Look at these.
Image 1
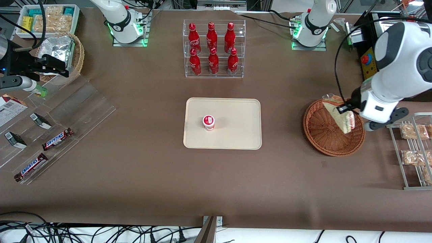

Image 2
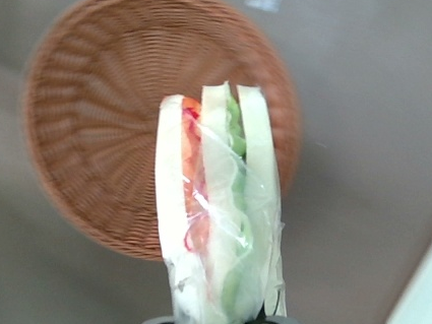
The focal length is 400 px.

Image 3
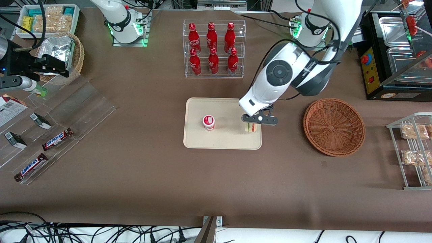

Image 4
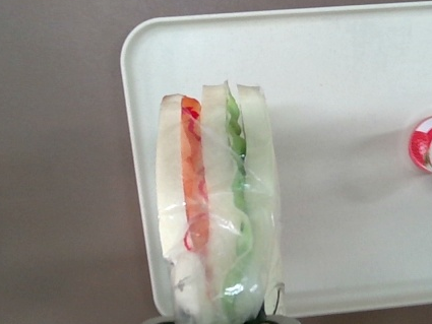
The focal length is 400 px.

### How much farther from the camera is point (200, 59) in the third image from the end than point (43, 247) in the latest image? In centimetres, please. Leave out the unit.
7.9

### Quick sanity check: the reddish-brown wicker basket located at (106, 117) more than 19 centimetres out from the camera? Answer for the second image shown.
yes

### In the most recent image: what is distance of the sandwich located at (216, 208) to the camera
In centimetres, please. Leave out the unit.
13.4

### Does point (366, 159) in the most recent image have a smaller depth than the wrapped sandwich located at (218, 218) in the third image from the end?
no

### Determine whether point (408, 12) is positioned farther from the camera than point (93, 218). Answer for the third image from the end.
no

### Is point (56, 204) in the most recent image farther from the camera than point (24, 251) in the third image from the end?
no

